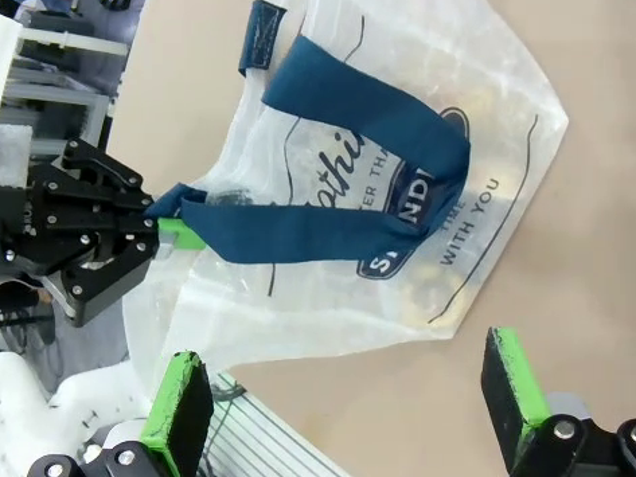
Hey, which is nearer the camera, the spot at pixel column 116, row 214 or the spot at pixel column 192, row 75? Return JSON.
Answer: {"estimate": "spot at pixel column 116, row 214"}
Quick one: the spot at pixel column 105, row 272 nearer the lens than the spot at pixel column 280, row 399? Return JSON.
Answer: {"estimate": true}
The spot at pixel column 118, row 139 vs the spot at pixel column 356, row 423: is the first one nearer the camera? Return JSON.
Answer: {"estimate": false}
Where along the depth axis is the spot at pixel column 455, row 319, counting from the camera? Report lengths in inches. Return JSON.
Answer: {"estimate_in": 18.3}
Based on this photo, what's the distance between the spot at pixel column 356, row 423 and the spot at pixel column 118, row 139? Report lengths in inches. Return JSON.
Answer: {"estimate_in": 24.1}
